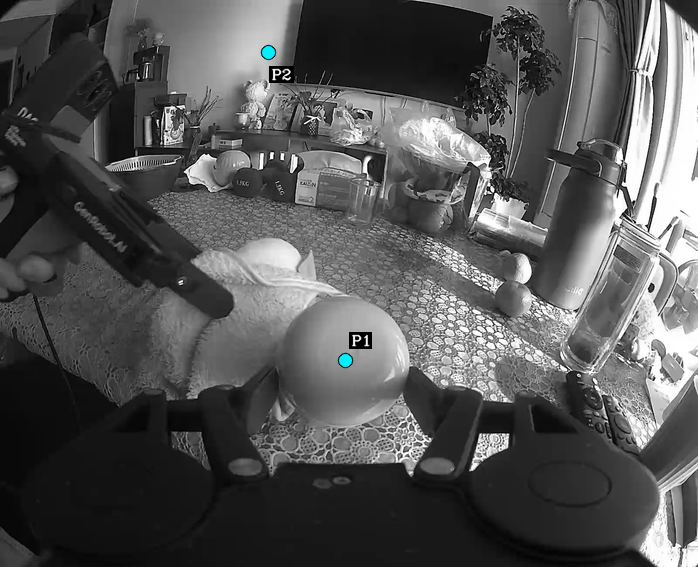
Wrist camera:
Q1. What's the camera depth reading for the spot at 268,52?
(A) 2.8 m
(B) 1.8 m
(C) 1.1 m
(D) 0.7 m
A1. B

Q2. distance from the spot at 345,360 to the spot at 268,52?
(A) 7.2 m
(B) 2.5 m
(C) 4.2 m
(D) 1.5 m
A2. B

